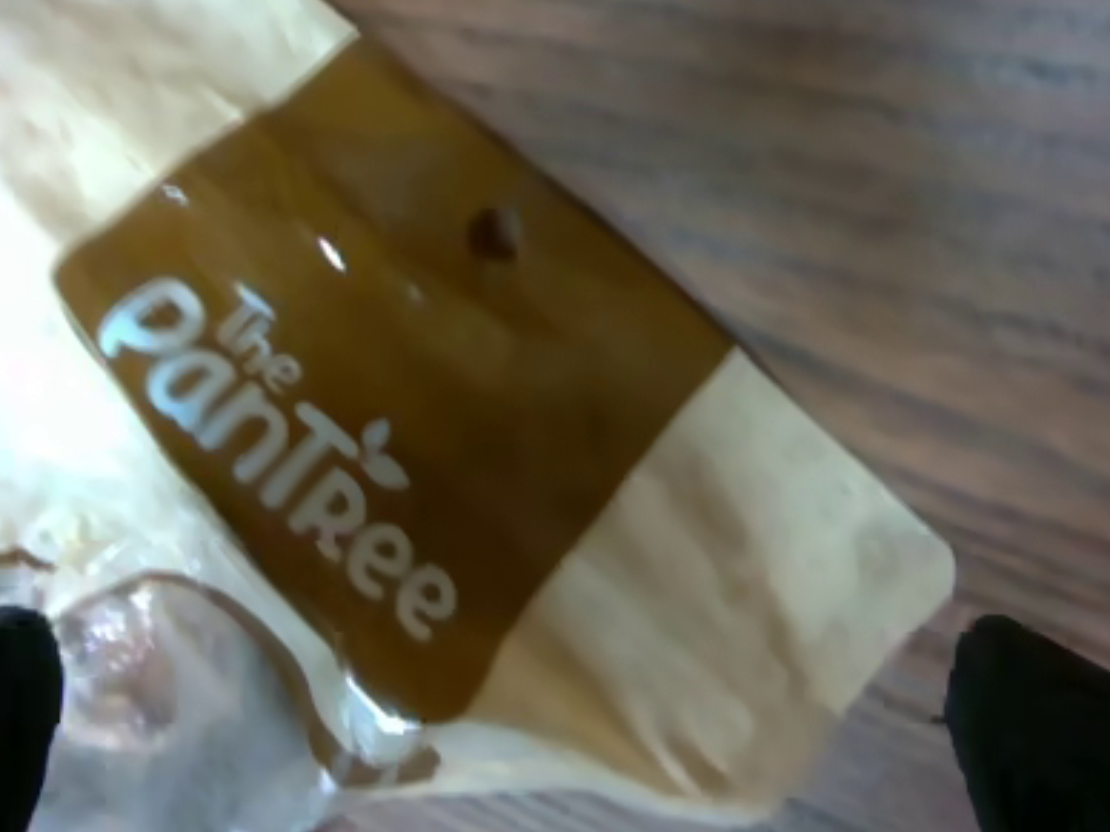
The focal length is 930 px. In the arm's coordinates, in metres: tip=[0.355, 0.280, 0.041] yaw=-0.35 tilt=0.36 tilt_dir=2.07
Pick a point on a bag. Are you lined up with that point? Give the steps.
Bag: at (404, 438)
Going straight down, the gripper lands at: (577, 530)
Offset right in the image ~ -0.021 m
Offset up in the image ~ 0.014 m
Image right, in the arm's axes = (cos(yaw), sin(yaw)) = (cos(-0.35), sin(-0.35)) = (0.939, -0.343)
Image up, in the arm's axes = (-sin(yaw), cos(yaw)) = (0.343, 0.939)
Move = offset right * image right + offset up * image up = -0.021 * (0.939, -0.343) + 0.014 * (0.343, 0.939) = (-0.015, 0.020) m
Target = tip + move = (0.355, 0.280) + (-0.015, 0.020) = (0.340, 0.300) m
Distance to move = sqrt((-0.015)**2 + 0.020**2) = 0.025 m
Lined up (within 0.02 m)? 0.025 >= 0.02, so no
